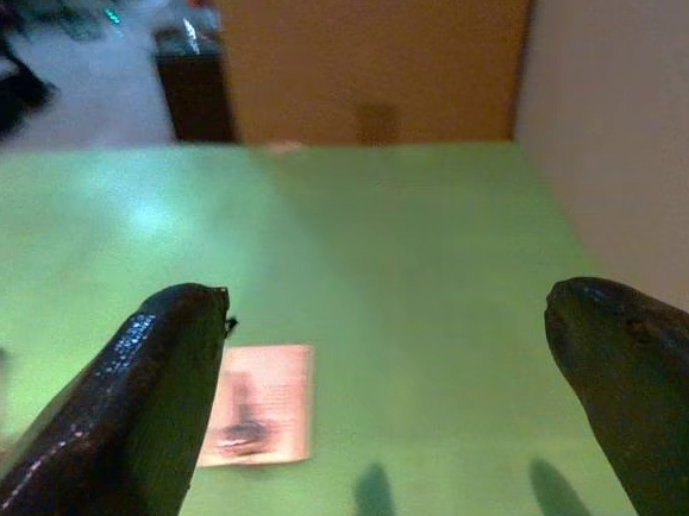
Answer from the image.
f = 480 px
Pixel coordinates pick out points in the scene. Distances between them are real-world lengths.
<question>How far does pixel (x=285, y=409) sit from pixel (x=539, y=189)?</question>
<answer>34.6 cm</answer>
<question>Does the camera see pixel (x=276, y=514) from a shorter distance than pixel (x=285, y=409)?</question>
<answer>Yes</answer>
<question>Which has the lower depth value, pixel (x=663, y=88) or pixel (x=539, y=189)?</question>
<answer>Pixel (x=663, y=88)</answer>
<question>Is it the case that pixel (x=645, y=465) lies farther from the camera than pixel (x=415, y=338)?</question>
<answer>No</answer>
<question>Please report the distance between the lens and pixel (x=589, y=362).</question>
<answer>8.5 cm</answer>
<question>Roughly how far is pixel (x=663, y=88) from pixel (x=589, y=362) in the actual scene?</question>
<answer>27.8 cm</answer>
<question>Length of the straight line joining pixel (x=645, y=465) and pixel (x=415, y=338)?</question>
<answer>25.2 cm</answer>
